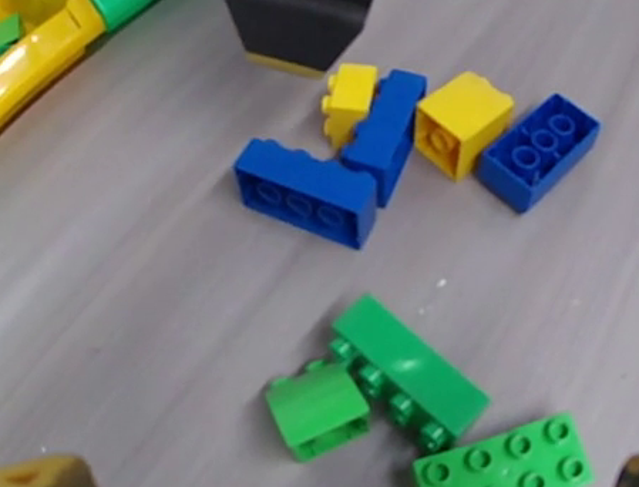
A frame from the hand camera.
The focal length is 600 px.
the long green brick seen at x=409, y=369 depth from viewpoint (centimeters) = 21.1
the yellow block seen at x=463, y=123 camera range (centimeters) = 27.2
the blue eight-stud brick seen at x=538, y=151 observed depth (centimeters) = 27.4
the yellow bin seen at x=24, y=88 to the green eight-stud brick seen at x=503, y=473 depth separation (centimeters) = 11.9
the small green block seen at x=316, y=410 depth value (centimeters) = 20.9
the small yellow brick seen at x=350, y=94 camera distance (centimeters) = 28.6
